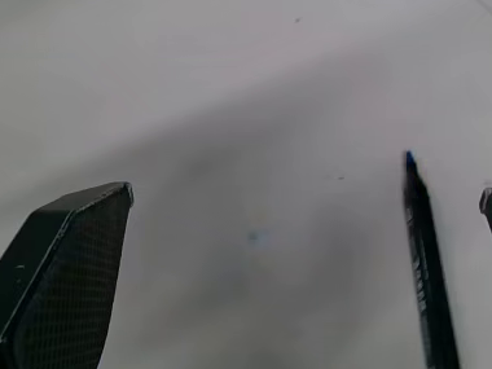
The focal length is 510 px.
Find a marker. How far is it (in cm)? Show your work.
Position in the image: (431, 294)
Endpoints: (420, 322), (451, 318)
Span in the image = √((451 - 420)² + (322 - 318)²) = 31 px
Physical span ≈ 1.2 cm
Distance = focal length · physical span / span in the image = 510 · 1.2 / 31 = 19.7 cm
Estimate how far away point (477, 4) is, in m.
0.312
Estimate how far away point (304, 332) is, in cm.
18.6
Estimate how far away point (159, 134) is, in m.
0.224
